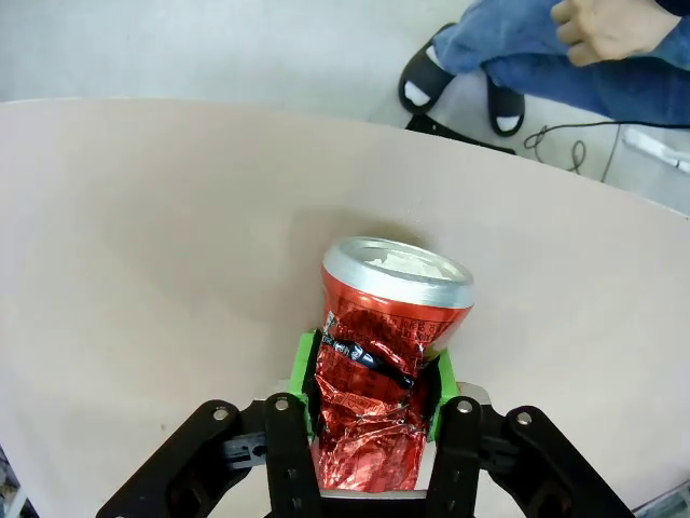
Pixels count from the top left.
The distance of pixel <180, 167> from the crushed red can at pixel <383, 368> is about 9.9 cm.
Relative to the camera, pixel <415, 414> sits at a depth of 12.4 cm.
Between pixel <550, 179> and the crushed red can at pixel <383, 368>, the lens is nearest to the crushed red can at pixel <383, 368>.
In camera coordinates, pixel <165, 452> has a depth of 8.2 cm.
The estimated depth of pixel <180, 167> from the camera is 13.0 cm.
